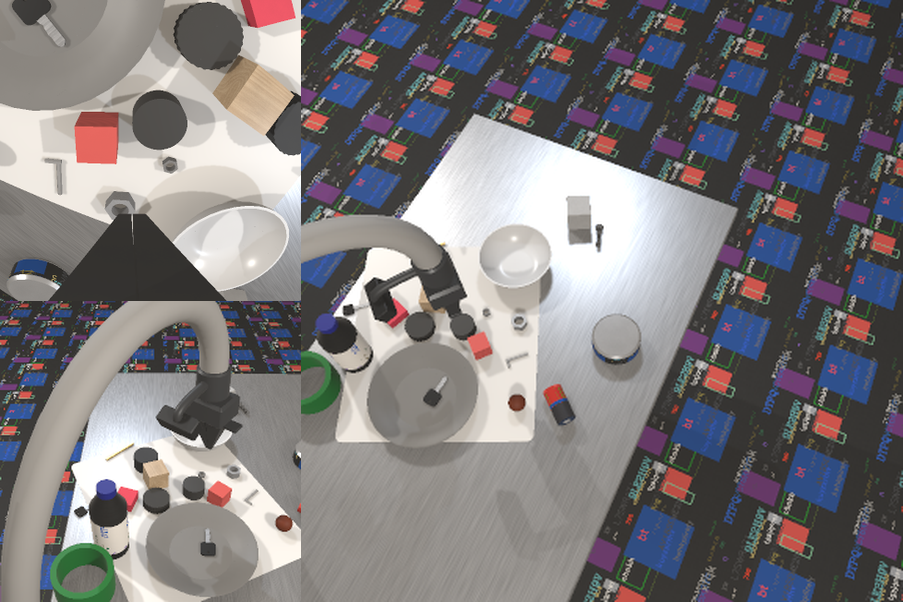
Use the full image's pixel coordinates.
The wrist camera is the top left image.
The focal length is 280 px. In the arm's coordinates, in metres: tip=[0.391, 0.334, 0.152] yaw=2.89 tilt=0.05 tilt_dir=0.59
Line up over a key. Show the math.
Key: pixel (37, 12)
Spot straight below the gripper: (132, 126)
Offset right in the picture ≈ -0.073 m
Offset up in the picture ≈ 0.088 m
Picture right, in the arm's axes = (cos(yaw), sin(yaw)) = (cos(2.89), sin(2.89)) = (-0.969, 0.249)
Picture up, in the arm's axes = (-sin(yaw), cos(yaw)) = (-0.249, -0.969)
Move = offset right * picture right + offset up * picture up = -0.073 * (-0.969, 0.249) + 0.088 * (-0.249, -0.969) = (0.049, -0.103) m
Goal = tip + move = (0.391, 0.334) + (0.049, -0.103) = (0.440, 0.231) m
Distance to move = sqrt(0.049^2 + (-0.103)^2) = 0.114 m
Lined up before the move (within 0.02 m)? 0.114 >= 0.02, so no
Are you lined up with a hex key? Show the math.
Hex key: pixel (58, 173)
Spot straight below the gripper: (132, 126)
Offset right in the picture ≈ -0.069 m
Offset up in the picture ≈ -0.057 m
Picture right, in the arm's axes = (cos(yaw), sin(yaw)) = (cos(2.89), sin(2.89)) = (-0.969, 0.249)
Picture up, in the arm's axes = (-sin(yaw), cos(yaw)) = (-0.249, -0.969)
Move = offset right * picture right + offset up * picture up = -0.069 * (-0.969, 0.249) + (-0.057) * (-0.249, -0.969) = (0.081, 0.038) m
Goal = tip + move = (0.391, 0.334) + (0.081, 0.038) = (0.472, 0.372) m
Distance to move = sqrt(0.081^2 + 0.038^2) = 0.089 m
Lined up (within 0.02 m)? 0.089 >= 0.02, so no
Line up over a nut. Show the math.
Nut: pixel (173, 167)
Spot straight below the gripper: (132, 126)
Offset right in the picture ≈ 0.037 m
Offset up in the picture ≈ -0.049 m
Picture right, in the arm's axes = (cos(yaw), sin(yaw)) = (cos(2.89), sin(2.89)) = (-0.969, 0.249)
Picture up, in the arm's axes = (-sin(yaw), cos(yaw)) = (-0.249, -0.969)
Move = offset right * picture right + offset up * picture up = 0.037 * (-0.969, 0.249) + (-0.049) * (-0.249, -0.969) = (-0.024, 0.057) m
Goal = tip + move = (0.391, 0.334) + (-0.024, 0.057) = (0.367, 0.391) m
Distance to move = sqrt((-0.024)^2 + 0.057^2) = 0.062 m
Lined up before the move (within 0.02 m)? 0.062 >= 0.02, so no
